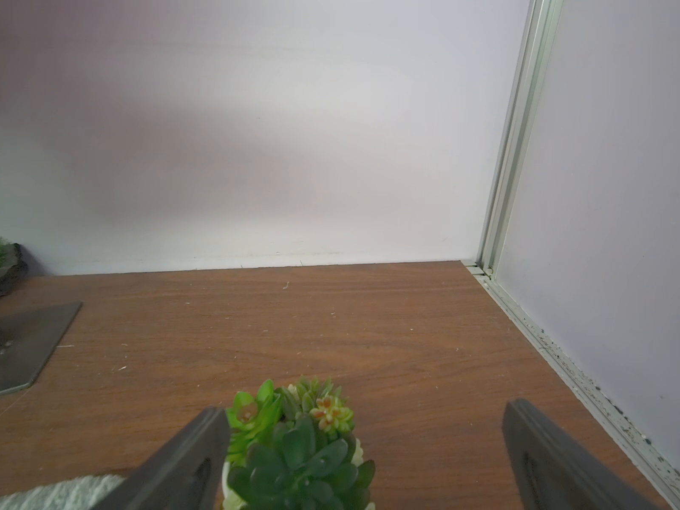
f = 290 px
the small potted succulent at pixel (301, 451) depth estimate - 14 cm
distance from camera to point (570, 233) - 36 cm
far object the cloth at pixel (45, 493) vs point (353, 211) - point (353, 211)
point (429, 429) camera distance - 24 cm
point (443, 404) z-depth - 26 cm
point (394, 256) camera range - 52 cm
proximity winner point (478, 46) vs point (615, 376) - point (615, 376)
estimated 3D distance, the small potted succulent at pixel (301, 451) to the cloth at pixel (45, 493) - 20 cm
